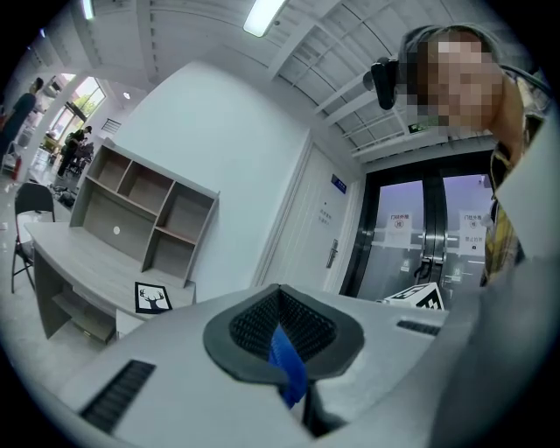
**Question:** which of the point at column 301, row 253 and the point at column 371, row 270 does the camera see from farther away
**Answer:** The farther one is the point at column 371, row 270.

**Question:** Could you check if the point at column 276, row 198 is closer to the camera than 0.6 m?
**Answer:** no

**Question:** Estimate depth: the point at column 313, row 129.
**Answer:** The camera is 1.30 m from the point at column 313, row 129.

**Question:** How far off is the point at column 302, row 136 from whoever took this picture?
**Answer:** Somewhere near 1.22 m.

**Question:** What is the direct line distance between the point at column 184, row 273 and the point at column 371, row 270?
**Answer:** Looks like 1.98 m.

